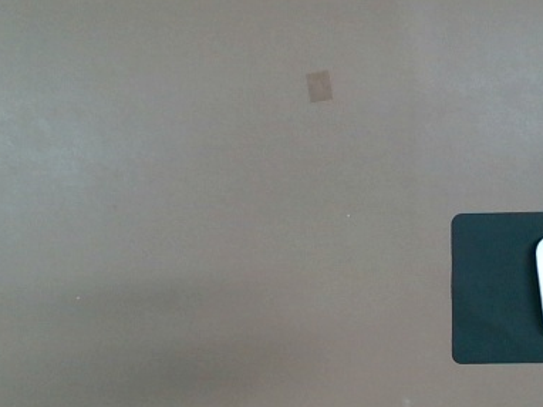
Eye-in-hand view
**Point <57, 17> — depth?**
60.9 centimeters

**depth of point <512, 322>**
55.5 centimeters

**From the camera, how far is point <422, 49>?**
55.3 centimeters

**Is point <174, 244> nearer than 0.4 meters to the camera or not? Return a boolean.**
false

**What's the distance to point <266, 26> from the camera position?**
57.7 centimeters

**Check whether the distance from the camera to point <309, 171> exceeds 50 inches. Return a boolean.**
false

